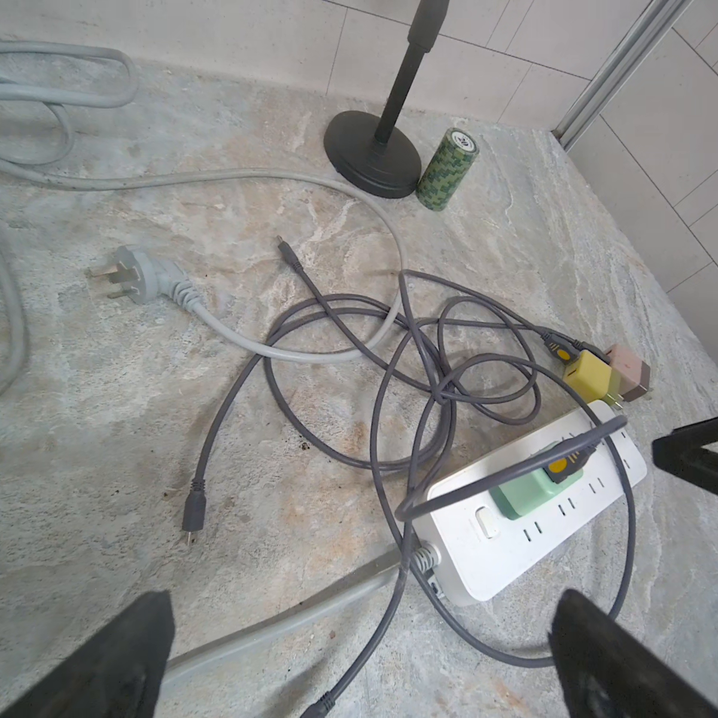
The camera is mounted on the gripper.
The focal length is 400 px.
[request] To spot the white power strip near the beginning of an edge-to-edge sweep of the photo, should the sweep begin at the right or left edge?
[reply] right
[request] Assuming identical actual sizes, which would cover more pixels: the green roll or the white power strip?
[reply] the white power strip
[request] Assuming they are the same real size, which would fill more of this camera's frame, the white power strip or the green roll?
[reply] the white power strip
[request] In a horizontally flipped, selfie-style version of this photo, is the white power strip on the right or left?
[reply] left
